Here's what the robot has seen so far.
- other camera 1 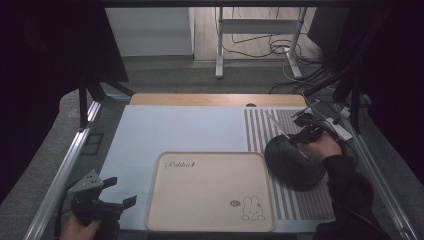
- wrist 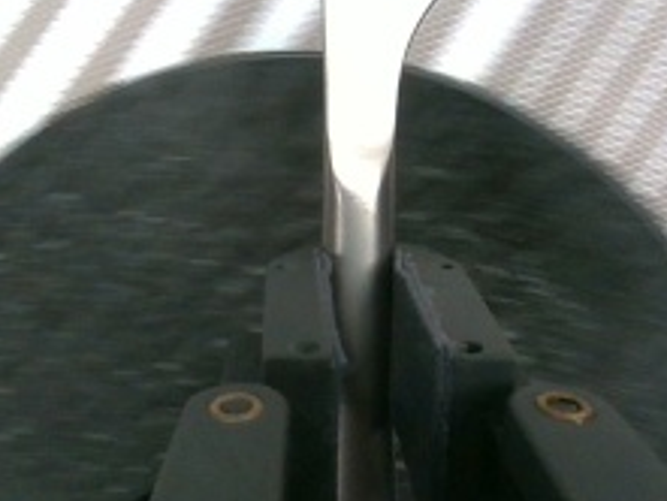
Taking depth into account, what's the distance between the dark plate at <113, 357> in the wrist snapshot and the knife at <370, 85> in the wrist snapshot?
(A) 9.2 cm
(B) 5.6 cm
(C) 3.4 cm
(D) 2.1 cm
A
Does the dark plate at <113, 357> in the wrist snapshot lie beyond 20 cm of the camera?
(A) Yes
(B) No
B
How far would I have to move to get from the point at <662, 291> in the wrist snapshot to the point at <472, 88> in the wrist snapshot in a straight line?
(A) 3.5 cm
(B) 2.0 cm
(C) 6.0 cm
C
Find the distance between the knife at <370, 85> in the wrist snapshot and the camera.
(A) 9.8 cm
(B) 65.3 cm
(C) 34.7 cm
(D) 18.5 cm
A
